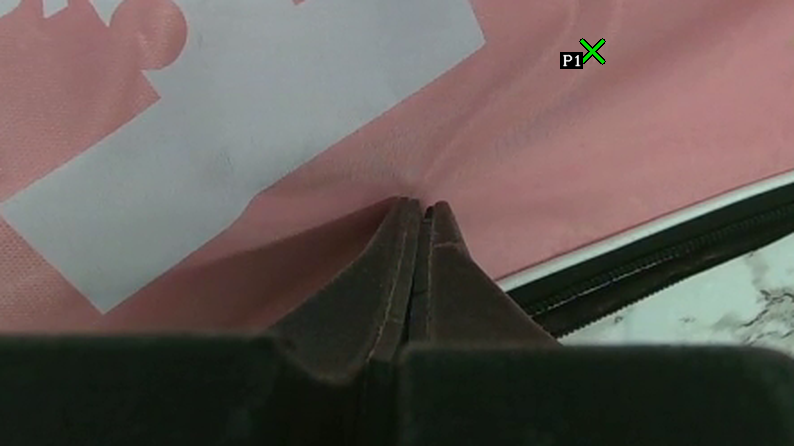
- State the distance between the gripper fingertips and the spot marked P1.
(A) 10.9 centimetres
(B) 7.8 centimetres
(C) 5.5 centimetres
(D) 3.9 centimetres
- (C) 5.5 centimetres
